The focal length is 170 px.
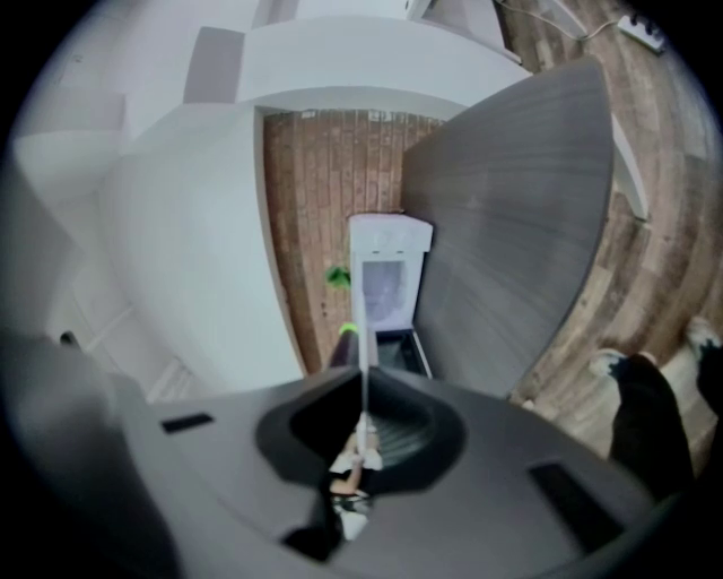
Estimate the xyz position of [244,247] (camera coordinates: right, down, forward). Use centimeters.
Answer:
(-57.8, -19.1, 71.1)

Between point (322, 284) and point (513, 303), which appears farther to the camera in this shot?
point (322, 284)

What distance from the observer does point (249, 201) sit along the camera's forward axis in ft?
2.027

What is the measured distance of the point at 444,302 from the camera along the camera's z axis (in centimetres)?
45.0

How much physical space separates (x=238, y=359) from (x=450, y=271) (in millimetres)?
1505

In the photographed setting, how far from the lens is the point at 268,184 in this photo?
70.2 cm

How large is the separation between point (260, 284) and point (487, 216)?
37.61 inches

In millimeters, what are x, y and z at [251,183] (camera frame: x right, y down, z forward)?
(-484, -440, 584)

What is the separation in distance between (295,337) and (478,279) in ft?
3.752

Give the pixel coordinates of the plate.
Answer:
(365, 339)

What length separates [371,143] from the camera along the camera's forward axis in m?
0.649

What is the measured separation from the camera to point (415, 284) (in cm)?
59.0

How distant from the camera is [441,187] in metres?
0.413

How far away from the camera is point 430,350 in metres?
0.526

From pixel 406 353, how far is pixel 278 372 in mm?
1098

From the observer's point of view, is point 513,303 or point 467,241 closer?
point 513,303

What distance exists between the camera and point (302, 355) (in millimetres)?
1276
